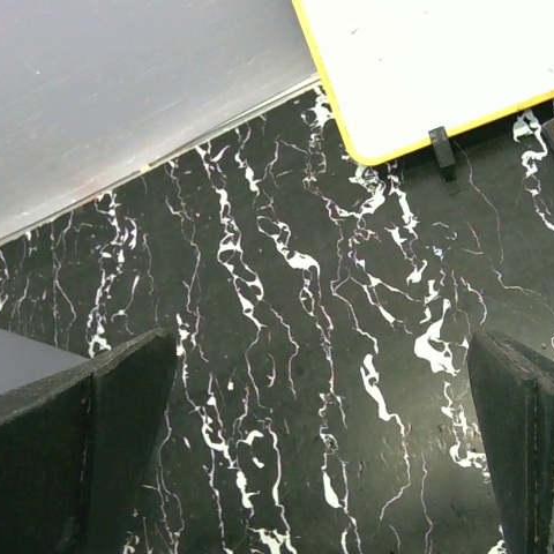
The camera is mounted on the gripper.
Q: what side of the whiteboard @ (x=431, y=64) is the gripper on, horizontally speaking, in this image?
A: Left
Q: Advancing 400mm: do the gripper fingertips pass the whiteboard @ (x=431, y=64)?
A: Yes
